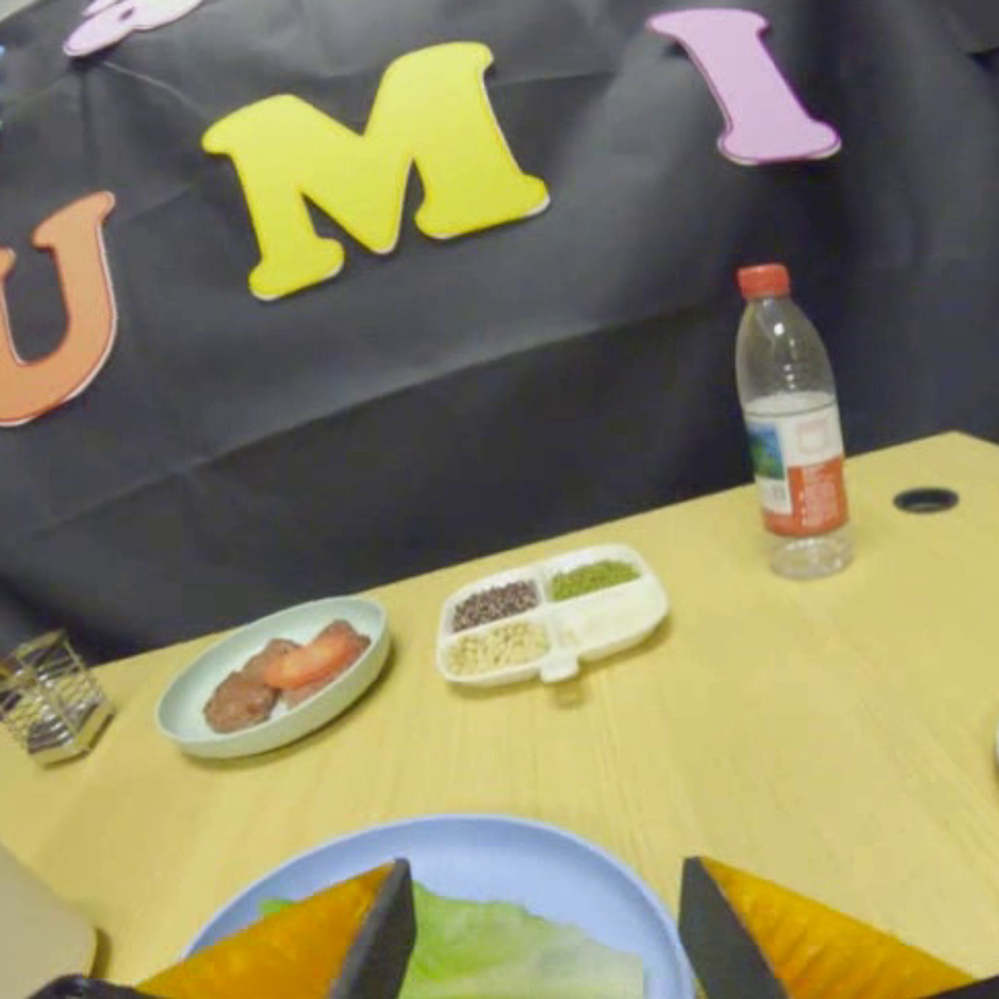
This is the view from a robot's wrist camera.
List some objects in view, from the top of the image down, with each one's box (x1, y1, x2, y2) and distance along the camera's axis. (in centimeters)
- colorful foam letter: [202, 41, 550, 299], 57.3 cm
- plastic water bottle: [735, 264, 853, 579], 37.6 cm
- white divided tray: [435, 544, 669, 688], 42.9 cm
- red tomato slice: [260, 620, 369, 690], 48.5 cm
- cooked meat patty: [204, 669, 278, 733], 44.9 cm

